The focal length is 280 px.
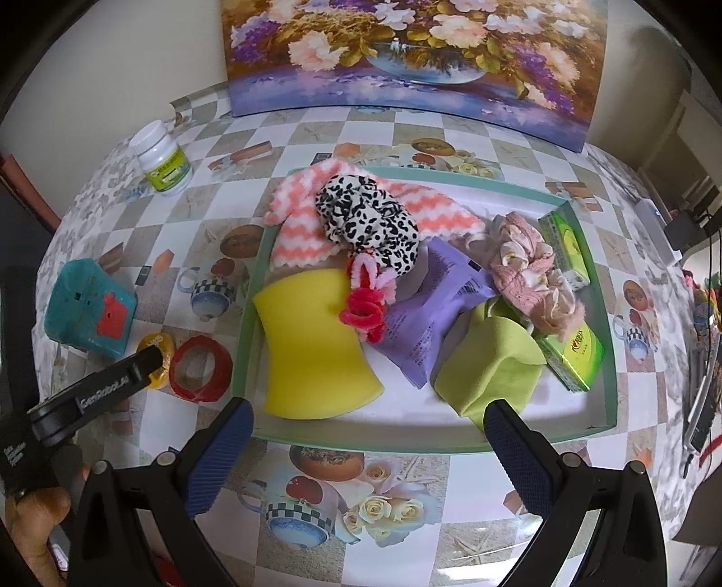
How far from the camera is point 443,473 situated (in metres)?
0.169

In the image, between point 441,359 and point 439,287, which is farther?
point 441,359

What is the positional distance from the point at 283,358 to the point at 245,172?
0.248m

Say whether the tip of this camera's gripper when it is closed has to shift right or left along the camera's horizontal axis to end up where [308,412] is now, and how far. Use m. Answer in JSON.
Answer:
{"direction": "left", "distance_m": 0.036}

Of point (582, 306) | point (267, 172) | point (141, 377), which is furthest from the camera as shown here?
point (267, 172)

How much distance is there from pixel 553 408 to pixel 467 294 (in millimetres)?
121

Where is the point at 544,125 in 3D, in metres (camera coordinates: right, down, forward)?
(0.277, -0.300, 0.285)

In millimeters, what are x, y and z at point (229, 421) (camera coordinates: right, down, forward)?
(-48, 36, 84)

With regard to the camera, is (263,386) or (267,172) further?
(267,172)

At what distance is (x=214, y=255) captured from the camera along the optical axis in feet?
0.778

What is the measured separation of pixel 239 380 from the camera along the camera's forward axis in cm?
18.1

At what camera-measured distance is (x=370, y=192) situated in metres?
0.181

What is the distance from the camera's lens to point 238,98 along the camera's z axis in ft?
1.014

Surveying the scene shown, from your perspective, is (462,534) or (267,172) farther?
(267,172)

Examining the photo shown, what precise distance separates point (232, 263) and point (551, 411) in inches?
12.00

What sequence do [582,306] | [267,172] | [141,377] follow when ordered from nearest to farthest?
1. [141,377]
2. [582,306]
3. [267,172]

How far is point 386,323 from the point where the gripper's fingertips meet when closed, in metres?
0.066

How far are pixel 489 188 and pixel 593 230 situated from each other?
158mm

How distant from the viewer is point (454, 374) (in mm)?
171

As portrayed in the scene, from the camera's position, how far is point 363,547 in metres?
0.149

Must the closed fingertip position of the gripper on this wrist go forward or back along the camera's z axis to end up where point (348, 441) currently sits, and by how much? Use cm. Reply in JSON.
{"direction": "forward", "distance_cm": 4.6}

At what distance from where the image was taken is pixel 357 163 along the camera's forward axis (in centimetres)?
27.2

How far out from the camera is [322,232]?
0.215 m

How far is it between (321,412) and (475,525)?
145 millimetres

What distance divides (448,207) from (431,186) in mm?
63

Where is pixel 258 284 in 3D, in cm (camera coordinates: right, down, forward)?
(-8.1, -2.6, 19.8)

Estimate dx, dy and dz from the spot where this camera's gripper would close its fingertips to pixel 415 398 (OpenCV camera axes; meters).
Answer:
(0.033, 0.020, 0.057)
